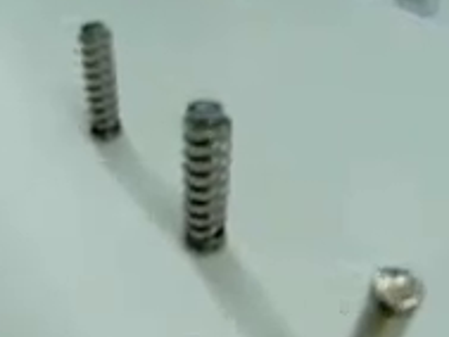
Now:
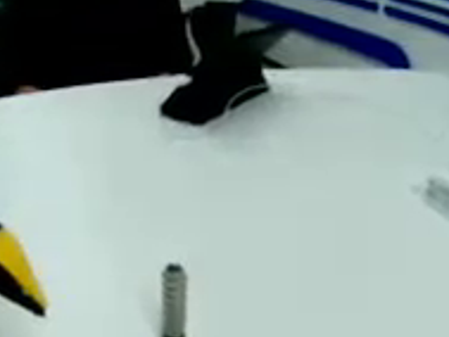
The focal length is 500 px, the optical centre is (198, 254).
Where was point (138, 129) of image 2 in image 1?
out of view
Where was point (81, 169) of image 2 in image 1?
out of view
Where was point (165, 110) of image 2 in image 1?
out of view
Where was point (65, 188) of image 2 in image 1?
out of view
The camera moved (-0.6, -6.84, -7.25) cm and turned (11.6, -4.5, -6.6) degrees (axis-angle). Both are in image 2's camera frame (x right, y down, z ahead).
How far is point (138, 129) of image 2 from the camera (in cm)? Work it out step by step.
Match in image 1: out of view, so can't triangulate
Depth ≈ 62.2 cm
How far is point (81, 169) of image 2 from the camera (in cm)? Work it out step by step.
Match in image 1: out of view, so can't triangulate
Depth ≈ 52.4 cm
